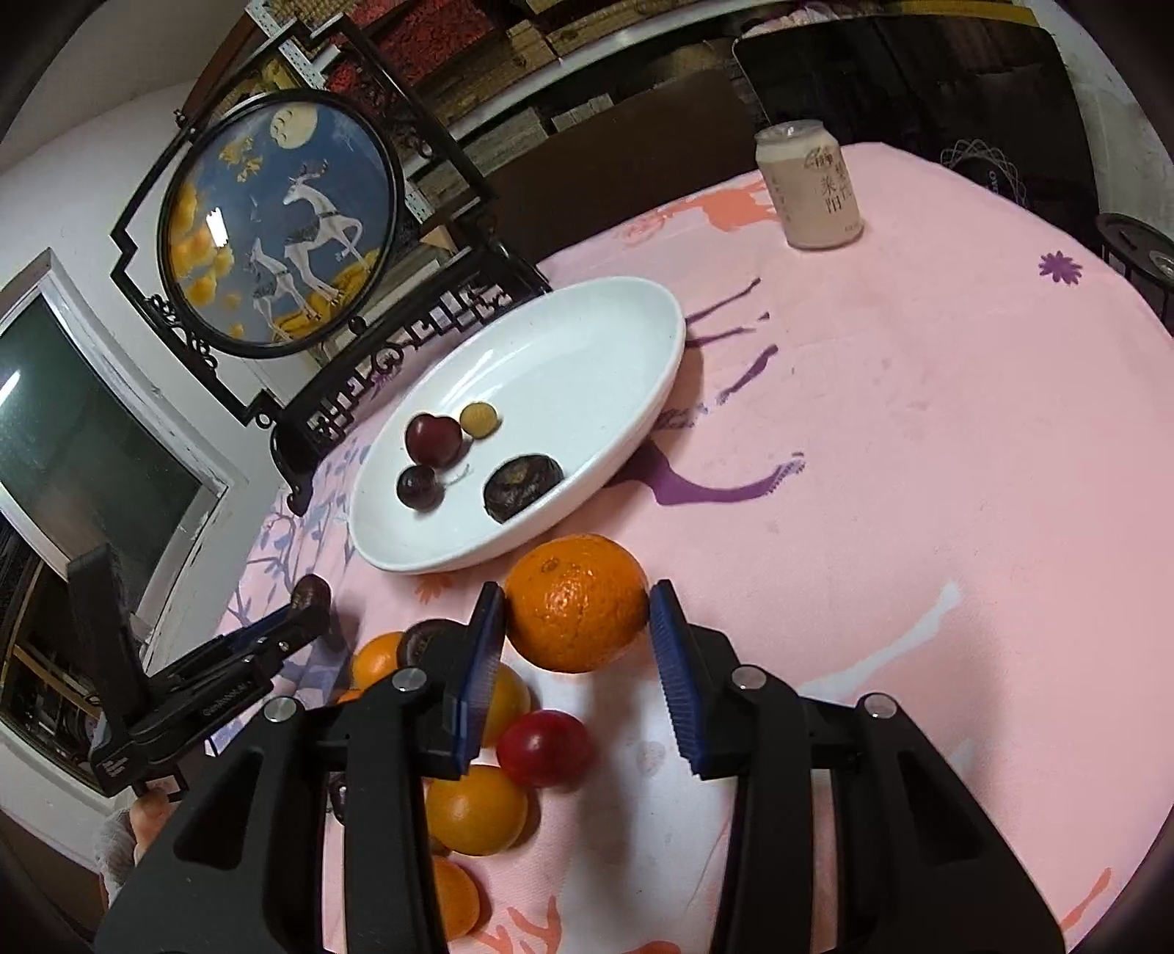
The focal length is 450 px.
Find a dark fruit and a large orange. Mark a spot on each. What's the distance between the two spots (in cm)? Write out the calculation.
Dark fruit: pixel (434, 442), depth ≈ 29.0 cm
Large orange: pixel (577, 594), depth ≈ 12.4 cm
Difference in the image plane ≈ 11.3 cm
Depth difference = 29.0 - 12.4 = 16.6 cm
Total distance = √(difference in the image plane² + depth difference²) = √(11.3² + 16.6²) = 20.1 cm
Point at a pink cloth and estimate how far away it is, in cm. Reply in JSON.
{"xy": [902, 472], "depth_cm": 14.1}
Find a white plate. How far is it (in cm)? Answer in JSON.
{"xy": [577, 372], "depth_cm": 30.4}
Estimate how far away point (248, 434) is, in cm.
112.6
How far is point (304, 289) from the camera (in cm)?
38.9
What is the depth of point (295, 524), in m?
0.463
